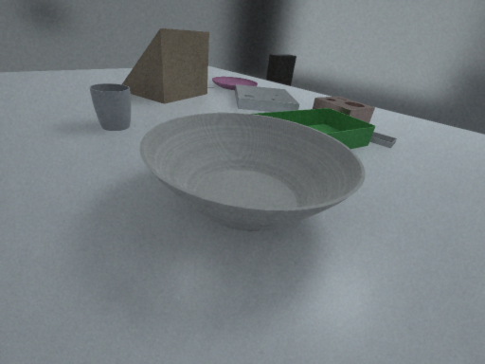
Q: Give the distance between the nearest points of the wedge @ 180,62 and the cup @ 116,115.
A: around 5 inches
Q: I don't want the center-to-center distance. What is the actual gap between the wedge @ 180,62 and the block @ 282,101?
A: around 3 inches
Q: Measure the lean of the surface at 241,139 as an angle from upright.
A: around 39°
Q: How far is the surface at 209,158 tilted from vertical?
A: around 41°
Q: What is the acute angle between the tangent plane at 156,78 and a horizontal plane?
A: around 90°
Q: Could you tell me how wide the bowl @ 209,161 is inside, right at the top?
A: around 8 inches
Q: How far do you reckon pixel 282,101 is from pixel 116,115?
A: around 14 inches
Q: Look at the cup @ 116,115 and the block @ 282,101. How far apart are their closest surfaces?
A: around 9 inches
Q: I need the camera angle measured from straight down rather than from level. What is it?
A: around 59°
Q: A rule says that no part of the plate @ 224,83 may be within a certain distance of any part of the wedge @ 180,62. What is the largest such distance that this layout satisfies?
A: around 3 inches
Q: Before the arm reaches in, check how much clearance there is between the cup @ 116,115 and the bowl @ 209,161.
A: around 5 inches
